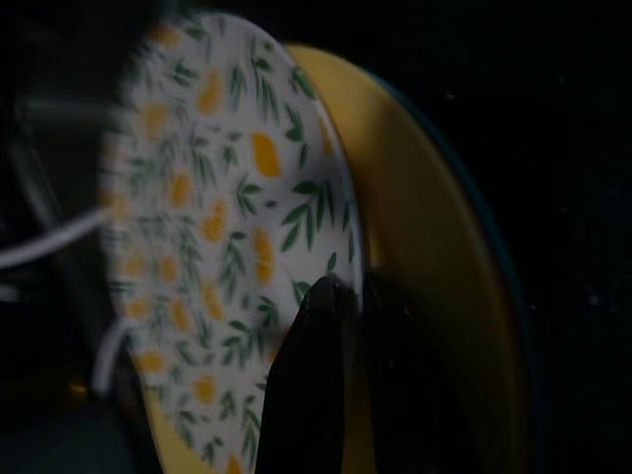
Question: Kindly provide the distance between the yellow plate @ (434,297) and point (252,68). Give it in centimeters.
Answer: ~9.0 cm

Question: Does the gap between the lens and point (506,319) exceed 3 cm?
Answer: yep

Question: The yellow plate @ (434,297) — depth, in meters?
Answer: ~0.088 m

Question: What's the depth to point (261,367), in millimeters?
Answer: ~155 mm

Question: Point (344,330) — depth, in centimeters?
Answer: ~9.5 cm

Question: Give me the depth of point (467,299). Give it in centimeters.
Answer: ~8.2 cm

